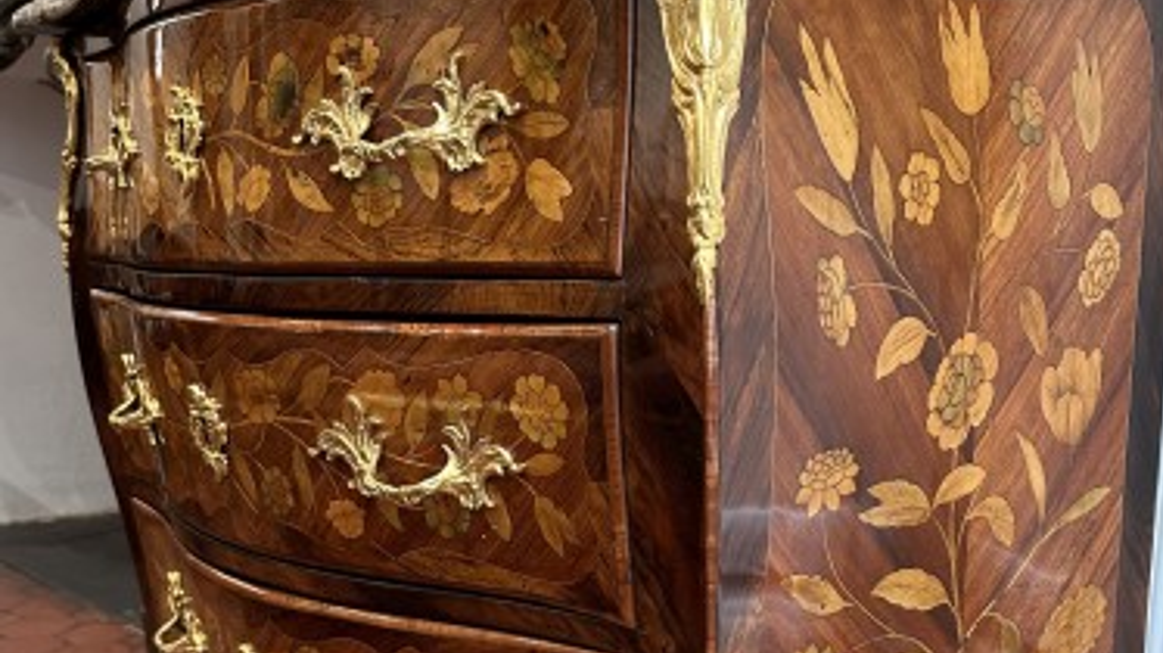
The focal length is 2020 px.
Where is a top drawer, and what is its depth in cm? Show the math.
Position in the image: (377, 125)
Edge pixels: (85, 163), (626, 94)
Size in the image = √((626 − 85)² + (163 − 94)²) = 545 px
True size ≈ 41.1 cm
Depth = focal length × true size ÷ size in the image = 2020 × 41.1 ÷ 545 = 152.3 cm
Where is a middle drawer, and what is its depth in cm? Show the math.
Position in the image: (387, 443)
Edge pixels: (113, 380), (623, 505)
Size in the image = √((623 − 113)² + (505 − 380)²) = 525 px
True size ≈ 41.3 cm
Depth = focal length × true size ÷ size in the image = 2020 × 41.3 ÷ 525 = 158.9 cm
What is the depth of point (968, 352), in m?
1.60
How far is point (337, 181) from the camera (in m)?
1.56
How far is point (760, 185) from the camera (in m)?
1.42
